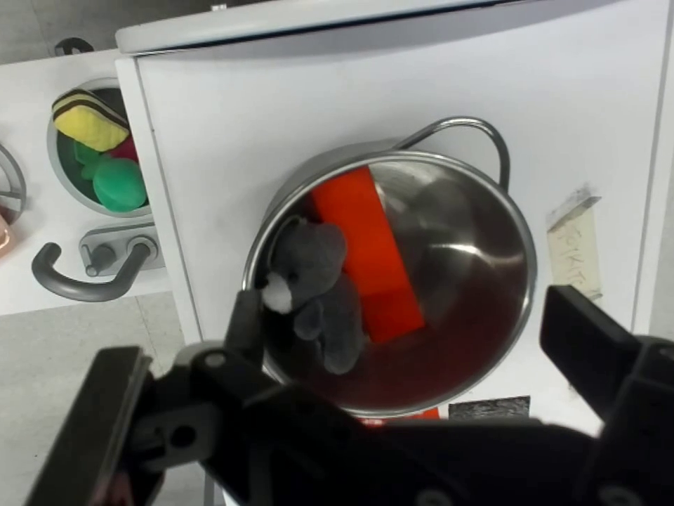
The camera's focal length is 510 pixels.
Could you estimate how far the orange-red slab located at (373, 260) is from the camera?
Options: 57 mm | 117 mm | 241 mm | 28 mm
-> 241 mm
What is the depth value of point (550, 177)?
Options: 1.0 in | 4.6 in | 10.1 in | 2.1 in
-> 10.1 in
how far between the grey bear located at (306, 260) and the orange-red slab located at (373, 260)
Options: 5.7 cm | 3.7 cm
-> 3.7 cm
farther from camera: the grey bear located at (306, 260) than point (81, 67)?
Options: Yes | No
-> No
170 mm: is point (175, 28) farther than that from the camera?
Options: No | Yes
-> Yes
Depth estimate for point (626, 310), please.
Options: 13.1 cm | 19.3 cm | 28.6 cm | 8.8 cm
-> 28.6 cm
